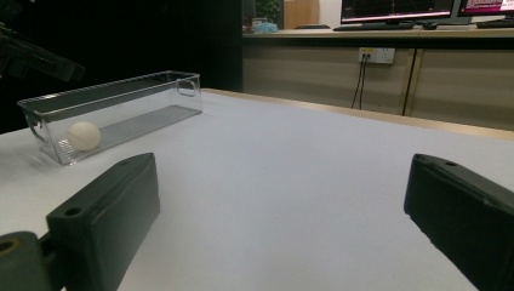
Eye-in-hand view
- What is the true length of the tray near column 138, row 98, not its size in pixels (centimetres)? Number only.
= 25
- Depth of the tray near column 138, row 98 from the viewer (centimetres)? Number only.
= 40
